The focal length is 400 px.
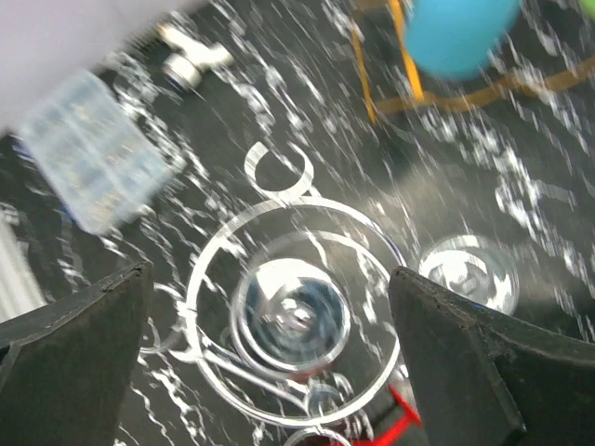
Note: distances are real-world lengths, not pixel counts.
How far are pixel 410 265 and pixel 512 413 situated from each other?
0.434 metres

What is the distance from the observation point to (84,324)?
9.5cm

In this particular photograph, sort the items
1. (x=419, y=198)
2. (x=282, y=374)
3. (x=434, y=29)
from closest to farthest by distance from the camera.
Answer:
(x=434, y=29) → (x=282, y=374) → (x=419, y=198)

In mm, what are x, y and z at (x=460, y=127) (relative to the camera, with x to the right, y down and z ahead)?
(211, -123, 533)

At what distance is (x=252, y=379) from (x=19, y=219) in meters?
0.399

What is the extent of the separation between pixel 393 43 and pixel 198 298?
43.7 centimetres

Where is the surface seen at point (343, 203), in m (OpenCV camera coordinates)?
(0.058, -0.025, 0.522)

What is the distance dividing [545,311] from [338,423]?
0.272 meters

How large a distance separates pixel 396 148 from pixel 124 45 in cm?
42.9

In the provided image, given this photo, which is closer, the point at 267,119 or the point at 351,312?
the point at 351,312

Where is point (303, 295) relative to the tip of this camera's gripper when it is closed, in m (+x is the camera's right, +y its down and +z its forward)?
(0.018, 0.070, 0.349)

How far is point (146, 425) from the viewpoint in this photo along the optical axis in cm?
47.9

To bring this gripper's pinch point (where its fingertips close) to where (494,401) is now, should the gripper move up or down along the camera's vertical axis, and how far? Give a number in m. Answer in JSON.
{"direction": "down", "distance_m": 0.017}

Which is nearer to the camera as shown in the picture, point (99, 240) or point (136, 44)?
point (99, 240)

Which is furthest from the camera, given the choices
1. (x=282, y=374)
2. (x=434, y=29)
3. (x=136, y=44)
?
(x=136, y=44)

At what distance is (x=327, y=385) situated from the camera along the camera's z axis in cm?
47.4

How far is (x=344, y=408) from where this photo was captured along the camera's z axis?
1.541ft

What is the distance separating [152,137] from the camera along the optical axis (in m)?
0.560

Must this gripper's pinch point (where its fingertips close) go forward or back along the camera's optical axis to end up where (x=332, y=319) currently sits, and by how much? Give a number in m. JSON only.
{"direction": "forward", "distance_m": 0.339}

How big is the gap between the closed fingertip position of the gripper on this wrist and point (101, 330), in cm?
6.2

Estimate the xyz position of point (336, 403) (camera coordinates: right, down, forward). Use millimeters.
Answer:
(45, 213, 472)

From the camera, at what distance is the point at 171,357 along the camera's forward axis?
494mm

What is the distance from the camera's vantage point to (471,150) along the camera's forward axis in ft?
1.722

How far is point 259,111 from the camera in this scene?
557 mm

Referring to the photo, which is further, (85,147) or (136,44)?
(136,44)

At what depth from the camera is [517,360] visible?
0.244 feet

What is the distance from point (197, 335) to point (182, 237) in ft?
0.424
